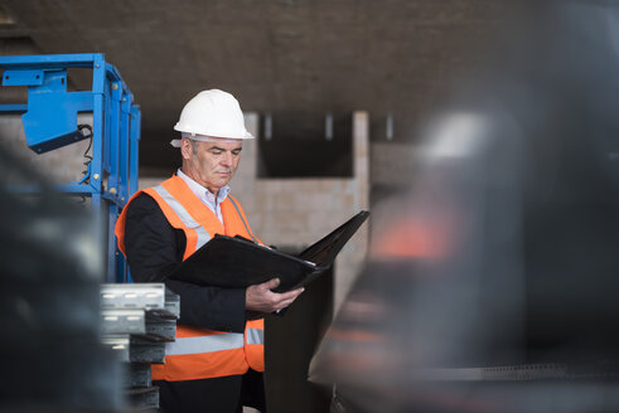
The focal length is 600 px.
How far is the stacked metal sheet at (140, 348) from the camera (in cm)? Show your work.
Edges: (147, 283), (147, 412)
Actual span ≈ 34.1 cm
Span in pixels = 412 - 283 = 129 px
Distance = focal length · actual span / span in pixels = 600 · 34.1 / 129 = 158.6 cm
